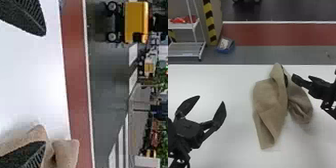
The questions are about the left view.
Is the spot at pixel <140, 37> nearer to the camera than the spot at pixel <84, 85>, or the other way round?
=> The spot at pixel <84, 85>.
Tell which is farther away: the spot at pixel <109, 28> or the spot at pixel <129, 140>.
=> The spot at pixel <129, 140>.
Between the spot at pixel <147, 162> and the spot at pixel <85, 73>, which is nearer the lens?
=> The spot at pixel <85, 73>.
